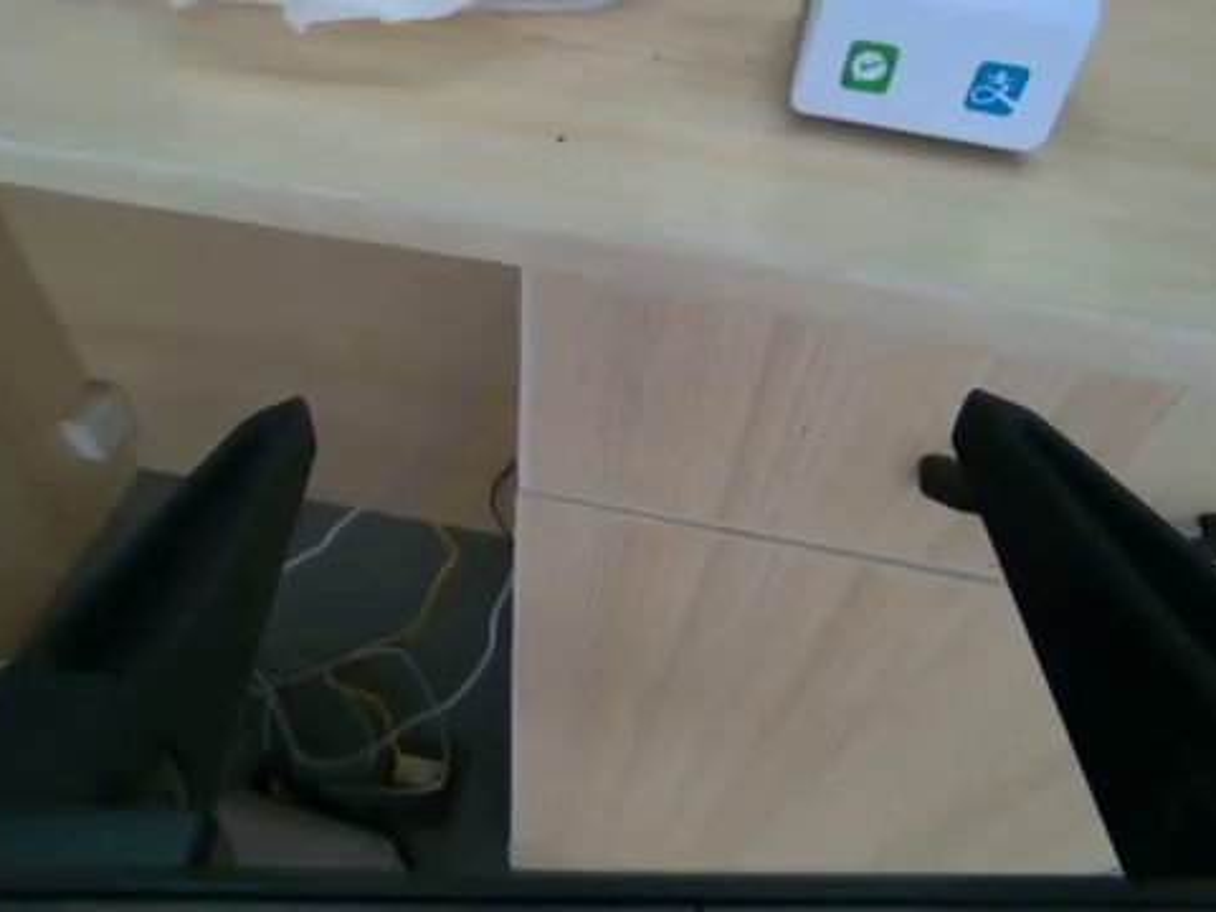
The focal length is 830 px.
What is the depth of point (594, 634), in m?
0.508
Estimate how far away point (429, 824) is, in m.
1.070
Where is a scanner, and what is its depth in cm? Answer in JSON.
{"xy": [948, 62], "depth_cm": 29.5}
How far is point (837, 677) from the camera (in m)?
0.503
